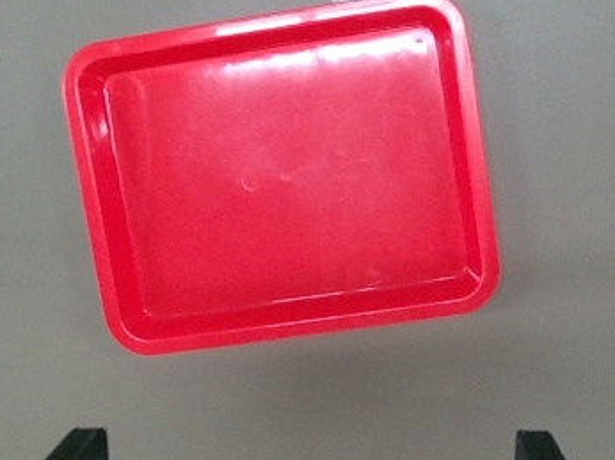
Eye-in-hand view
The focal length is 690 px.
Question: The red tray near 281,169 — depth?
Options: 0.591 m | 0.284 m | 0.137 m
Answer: 0.591 m

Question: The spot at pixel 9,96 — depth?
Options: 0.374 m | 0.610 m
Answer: 0.610 m

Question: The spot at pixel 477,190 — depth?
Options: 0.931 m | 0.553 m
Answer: 0.553 m

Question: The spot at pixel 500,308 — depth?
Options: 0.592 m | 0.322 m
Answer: 0.592 m

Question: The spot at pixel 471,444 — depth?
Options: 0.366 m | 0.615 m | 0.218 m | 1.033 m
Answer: 0.615 m

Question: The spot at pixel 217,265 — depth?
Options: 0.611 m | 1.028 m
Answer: 0.611 m

